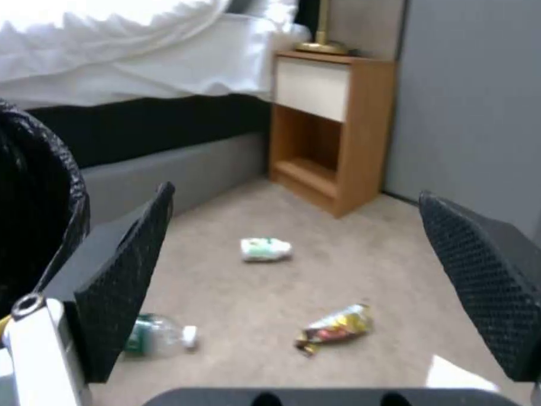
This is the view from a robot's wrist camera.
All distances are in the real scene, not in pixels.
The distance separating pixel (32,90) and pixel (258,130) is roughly thirty-one inches.
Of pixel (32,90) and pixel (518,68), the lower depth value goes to pixel (32,90).
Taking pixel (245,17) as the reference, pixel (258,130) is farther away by eight inches.
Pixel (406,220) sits forty-three inches from the camera.
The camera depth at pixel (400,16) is forty-three inches.
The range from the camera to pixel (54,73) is twenty-six inches.
